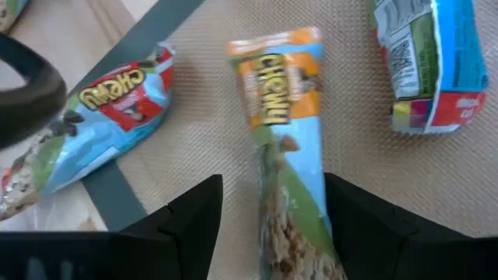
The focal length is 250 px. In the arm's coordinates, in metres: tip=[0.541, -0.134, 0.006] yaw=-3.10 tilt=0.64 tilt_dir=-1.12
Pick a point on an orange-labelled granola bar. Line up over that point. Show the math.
Orange-labelled granola bar: pixel (284, 148)
Spot straight below the gripper: (274, 186)
Offset right in the image ≈ 0.009 m
Offset up in the image ≈ 0.013 m
Image right, in the arm's axes = (cos(yaw), sin(yaw)) = (cos(-3.10), sin(-3.10)) = (-0.999, -0.042)
Image up, in the arm's axes = (-sin(yaw), cos(yaw)) = (0.042, -0.999)
Move = offset right × image right + offset up × image up = 0.009 × (-0.999, -0.042) + 0.013 × (0.042, -0.999) = (-0.008, -0.013) m
Goal = tip + move = (0.541, -0.134) + (-0.008, -0.013) = (0.533, -0.147) m
Distance to move = √((-0.008)² + (-0.013)²) = 0.015 m
Lined up before moving (within 0.02 m)? 0.015 < 0.02, so yes
